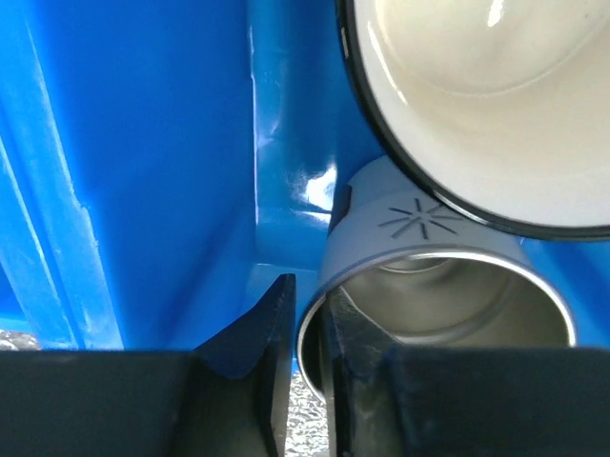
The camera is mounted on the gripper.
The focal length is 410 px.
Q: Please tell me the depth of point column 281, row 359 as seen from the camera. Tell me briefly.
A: Looking through the camera, point column 281, row 359 is about 0.089 metres away.
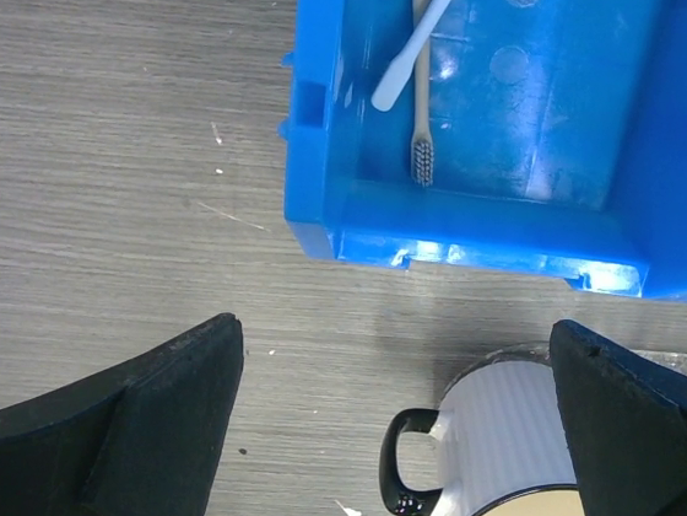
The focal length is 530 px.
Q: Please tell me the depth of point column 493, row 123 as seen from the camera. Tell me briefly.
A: Looking through the camera, point column 493, row 123 is about 0.238 metres away.
